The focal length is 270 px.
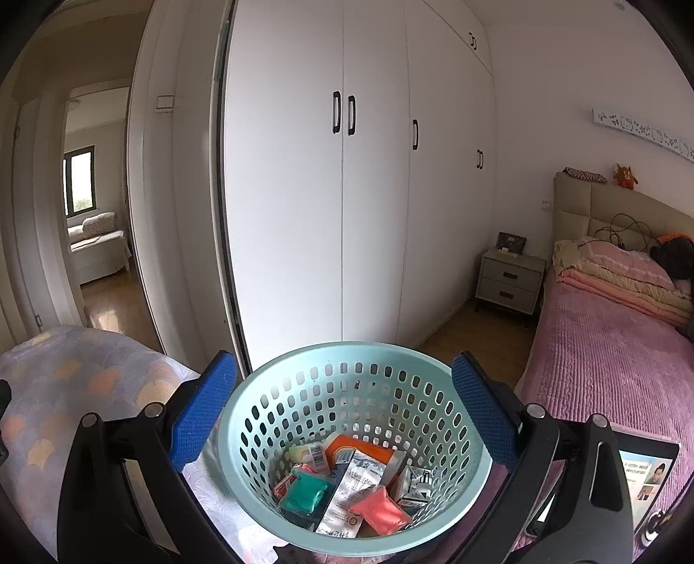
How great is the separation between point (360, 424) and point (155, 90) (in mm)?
1249

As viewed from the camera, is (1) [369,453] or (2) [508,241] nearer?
(1) [369,453]

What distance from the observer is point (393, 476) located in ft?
0.987

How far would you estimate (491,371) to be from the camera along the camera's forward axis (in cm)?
123.8

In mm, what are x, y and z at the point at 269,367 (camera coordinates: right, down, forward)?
(-92, 100, 299)

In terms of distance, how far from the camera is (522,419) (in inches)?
2.49

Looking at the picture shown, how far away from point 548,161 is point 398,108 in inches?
59.59

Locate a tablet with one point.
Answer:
[646,477]

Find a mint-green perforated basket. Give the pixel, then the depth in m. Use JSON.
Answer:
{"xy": [347, 391], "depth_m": 0.364}

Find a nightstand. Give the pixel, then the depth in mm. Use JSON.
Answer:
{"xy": [510, 280], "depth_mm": 1659}

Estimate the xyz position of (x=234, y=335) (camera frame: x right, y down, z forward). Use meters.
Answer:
(-0.284, 0.134, 0.632)

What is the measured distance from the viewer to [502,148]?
1.672 metres

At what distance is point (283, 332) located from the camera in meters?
0.701

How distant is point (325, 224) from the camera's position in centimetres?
72.0

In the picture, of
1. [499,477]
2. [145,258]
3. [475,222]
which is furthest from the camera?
[475,222]

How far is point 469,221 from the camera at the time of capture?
1.550 meters

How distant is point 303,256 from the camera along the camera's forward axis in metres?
0.691

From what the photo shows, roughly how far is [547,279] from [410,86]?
1.295m

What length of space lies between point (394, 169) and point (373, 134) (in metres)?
0.168

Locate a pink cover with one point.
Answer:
(607,356)

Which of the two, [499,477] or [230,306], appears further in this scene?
[230,306]
